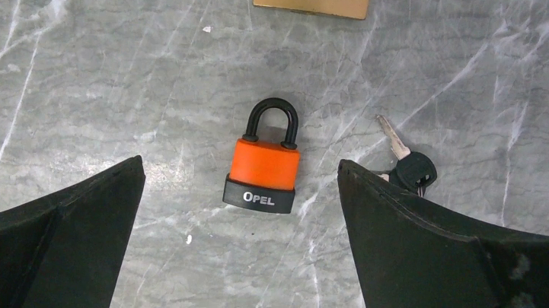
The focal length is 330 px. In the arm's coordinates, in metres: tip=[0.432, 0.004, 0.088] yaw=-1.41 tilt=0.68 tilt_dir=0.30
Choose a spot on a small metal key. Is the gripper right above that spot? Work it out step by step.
Small metal key: pixel (413, 175)
Spot straight below the gripper: (255, 131)
Error right in the image: about 0.102 m
Error up in the image: about -0.027 m
Image right, in the arm's axes = (cos(yaw), sin(yaw)) = (cos(-1.41), sin(-1.41)) = (0.160, -0.987)
Image up, in the arm's axes = (-sin(yaw), cos(yaw)) = (0.987, 0.160)
Move = error right * image right + error up * image up = 0.102 * (0.160, -0.987) + (-0.027) * (0.987, 0.160) = (-0.010, -0.105) m
Goal = tip + move = (0.432, 0.004) + (-0.010, -0.105) = (0.422, -0.101) m
Distance to move = sqrt((-0.010)^2 + (-0.105)^2) = 0.105 m
Lined up (within 0.02 m)? 0.105 >= 0.02, so no
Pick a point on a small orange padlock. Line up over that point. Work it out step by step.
Small orange padlock: pixel (260, 179)
Spot straight below the gripper: (255, 131)
Error right in the image: about 0.005 m
Error up in the image: about -0.028 m
Image right, in the arm's axes = (cos(yaw), sin(yaw)) = (cos(-1.41), sin(-1.41)) = (0.160, -0.987)
Image up, in the arm's axes = (-sin(yaw), cos(yaw)) = (0.987, 0.160)
Move = error right * image right + error up * image up = 0.005 * (0.160, -0.987) + (-0.028) * (0.987, 0.160) = (-0.027, -0.009) m
Goal = tip + move = (0.432, 0.004) + (-0.027, -0.009) = (0.405, -0.005) m
Distance to move = sqrt((-0.027)^2 + (-0.009)^2) = 0.028 m
Lined up before moving (within 0.02 m)? 0.028 >= 0.02, so no
